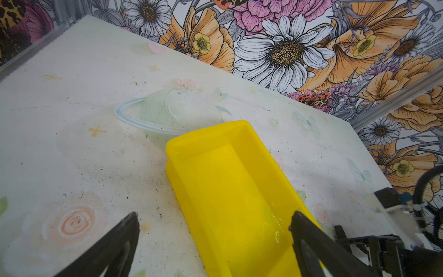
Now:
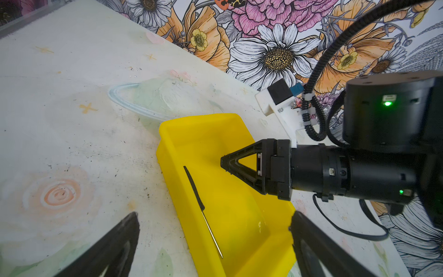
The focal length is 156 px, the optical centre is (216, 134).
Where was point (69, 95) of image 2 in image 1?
[78, 119]
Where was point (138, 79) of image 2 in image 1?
[143, 93]
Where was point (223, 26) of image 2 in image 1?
[226, 26]
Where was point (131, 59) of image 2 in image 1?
[136, 73]
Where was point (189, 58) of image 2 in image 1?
[192, 63]
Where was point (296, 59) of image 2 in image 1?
[306, 51]
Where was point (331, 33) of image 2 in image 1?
[344, 18]
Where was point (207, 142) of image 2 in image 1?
[217, 151]
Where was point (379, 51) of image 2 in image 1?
[402, 31]
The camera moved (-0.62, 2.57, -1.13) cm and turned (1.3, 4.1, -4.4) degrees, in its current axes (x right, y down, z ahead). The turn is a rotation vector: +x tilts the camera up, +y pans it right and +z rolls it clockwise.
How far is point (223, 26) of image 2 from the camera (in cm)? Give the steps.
Match in image 1: (226, 26)
Lens distortion: small, but non-square pixels can throw off triangulation
Depth by eye ≈ 49.9 cm
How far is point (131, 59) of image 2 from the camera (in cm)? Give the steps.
Match in image 1: (136, 73)
Lens distortion: small, but non-square pixels can throw off triangulation
Depth by eye ≈ 39.3 cm
